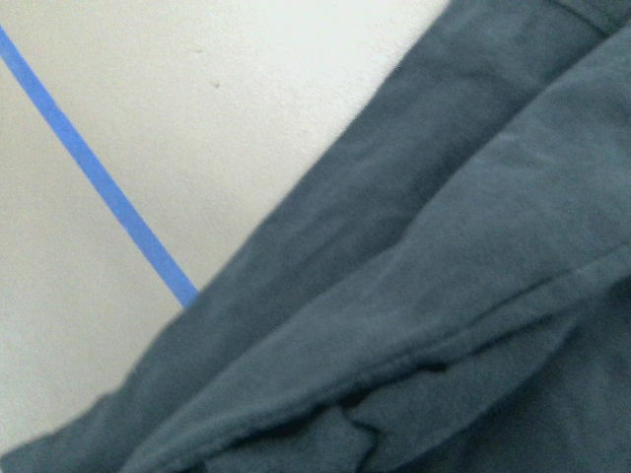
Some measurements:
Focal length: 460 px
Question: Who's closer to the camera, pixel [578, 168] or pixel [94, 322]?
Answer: Pixel [578, 168]

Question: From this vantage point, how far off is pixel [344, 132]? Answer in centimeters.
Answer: Roughly 19.7 centimeters

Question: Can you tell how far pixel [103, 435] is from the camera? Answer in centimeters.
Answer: Roughly 19.2 centimeters

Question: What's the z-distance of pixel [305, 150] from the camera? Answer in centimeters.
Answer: Roughly 20.5 centimeters

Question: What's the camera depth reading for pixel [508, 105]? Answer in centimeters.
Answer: Roughly 18.3 centimeters

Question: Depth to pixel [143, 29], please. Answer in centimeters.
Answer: Roughly 23.1 centimeters

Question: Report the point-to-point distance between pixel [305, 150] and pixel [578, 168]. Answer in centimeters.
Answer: Roughly 10.8 centimeters

